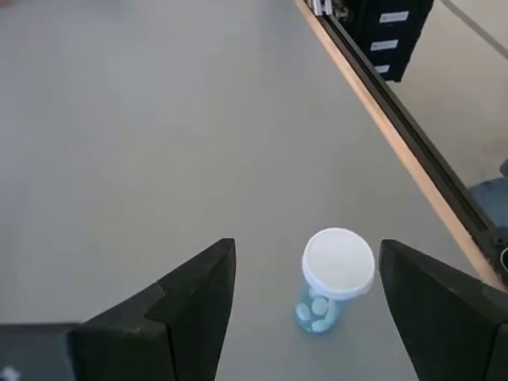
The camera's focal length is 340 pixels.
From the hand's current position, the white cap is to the right.
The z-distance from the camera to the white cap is 5 in.
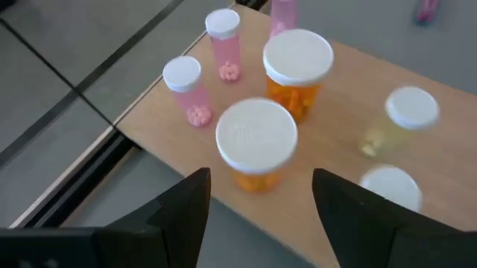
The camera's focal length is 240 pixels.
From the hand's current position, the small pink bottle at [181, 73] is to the left.
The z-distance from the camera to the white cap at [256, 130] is 5 in.
